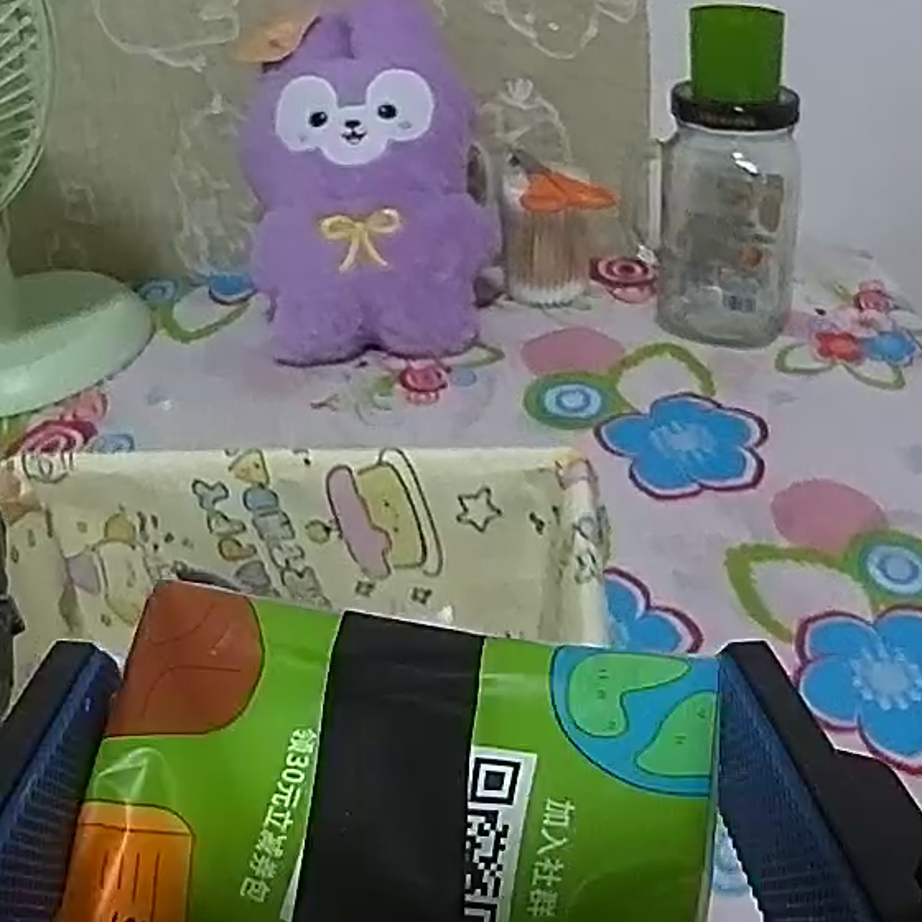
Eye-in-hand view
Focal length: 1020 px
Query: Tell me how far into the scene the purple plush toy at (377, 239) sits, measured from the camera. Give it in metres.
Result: Roughly 0.549m from the viewpoint.
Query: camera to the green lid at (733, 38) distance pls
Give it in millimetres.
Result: Looks like 484mm.
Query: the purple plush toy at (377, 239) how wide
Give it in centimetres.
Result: I'd say 12.2cm.
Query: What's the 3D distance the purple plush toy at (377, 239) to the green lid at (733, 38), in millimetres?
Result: Around 220mm, point to point.
